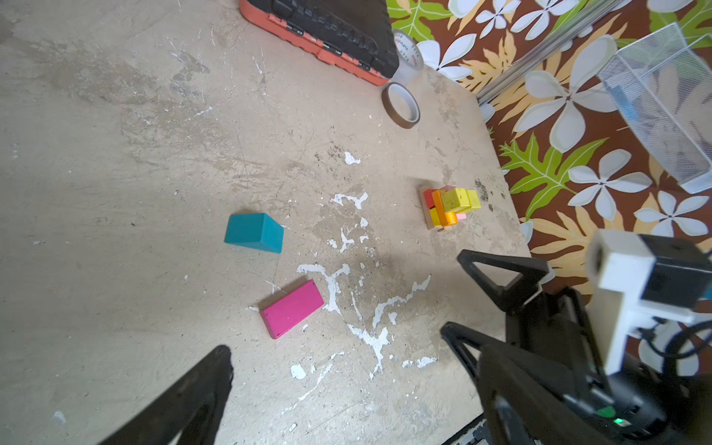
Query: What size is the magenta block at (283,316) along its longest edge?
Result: 2.4 in
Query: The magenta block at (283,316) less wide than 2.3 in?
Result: Yes
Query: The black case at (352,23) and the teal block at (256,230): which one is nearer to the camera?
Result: The teal block
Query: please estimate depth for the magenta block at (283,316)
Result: 9.7 in
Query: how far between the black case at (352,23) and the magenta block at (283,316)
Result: 16.5 in
